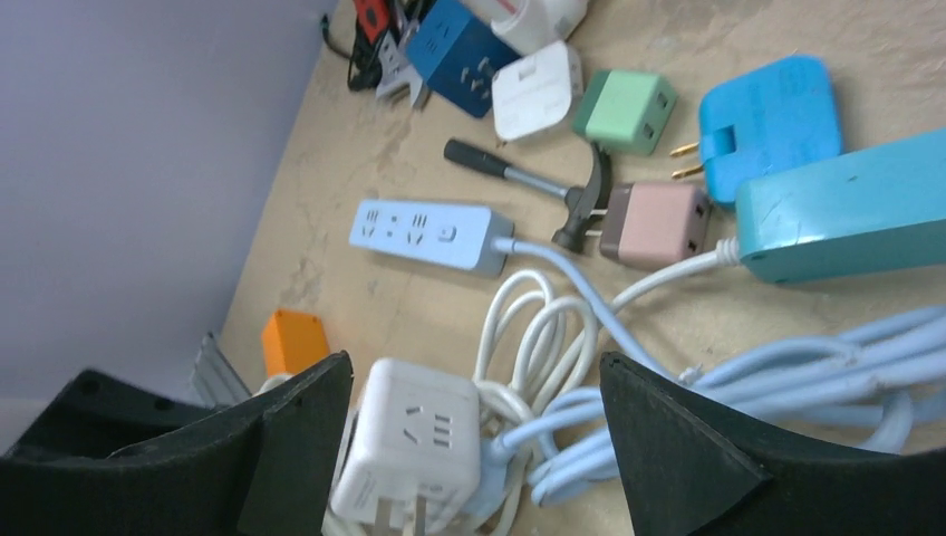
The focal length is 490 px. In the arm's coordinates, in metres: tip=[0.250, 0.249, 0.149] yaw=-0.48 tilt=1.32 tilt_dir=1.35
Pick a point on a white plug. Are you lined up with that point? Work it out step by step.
White plug: pixel (540, 83)
Spot straight below the gripper: (667, 405)
Gap right in the image ≈ -0.040 m
Gap up in the image ≈ 0.208 m
Image right, in the arm's axes = (cos(yaw), sin(yaw)) = (cos(-0.48), sin(-0.48)) = (0.887, -0.462)
Image up, in the arm's axes = (-sin(yaw), cos(yaw)) = (0.462, 0.887)
Move = gap right * image right + gap up * image up = -0.040 * (0.887, -0.462) + 0.208 * (0.462, 0.887) = (0.061, 0.203) m
Target = tip + move = (0.250, 0.249) + (0.061, 0.203) = (0.311, 0.452) m
Distance to move = sqrt(0.061^2 + 0.203^2) = 0.212 m
Lined up (within 0.02 m)? 0.212 >= 0.02, so no
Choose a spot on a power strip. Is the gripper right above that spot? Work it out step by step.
Power strip: pixel (438, 233)
Spot straight below the gripper: (667, 405)
Gap right in the image ≈ -0.134 m
Gap up in the image ≈ 0.130 m
Image right, in the arm's axes = (cos(yaw), sin(yaw)) = (cos(-0.48), sin(-0.48)) = (0.887, -0.462)
Image up, in the arm's axes = (-sin(yaw), cos(yaw)) = (0.462, 0.887)
Move = gap right * image right + gap up * image up = -0.134 * (0.887, -0.462) + 0.130 * (0.462, 0.887) = (-0.059, 0.177) m
Target = tip + move = (0.250, 0.249) + (-0.059, 0.177) = (0.191, 0.426) m
Distance to move = sqrt((-0.059)^2 + 0.177^2) = 0.187 m
Lined up (within 0.02 m)? 0.187 >= 0.02, so no
